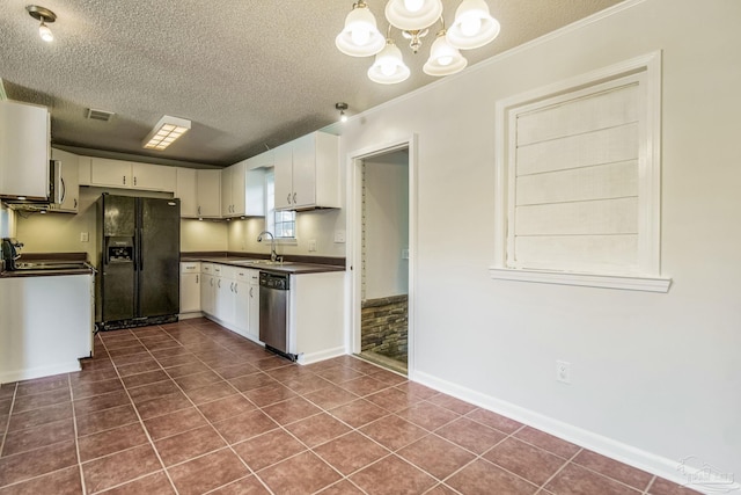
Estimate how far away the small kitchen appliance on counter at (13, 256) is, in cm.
329.9
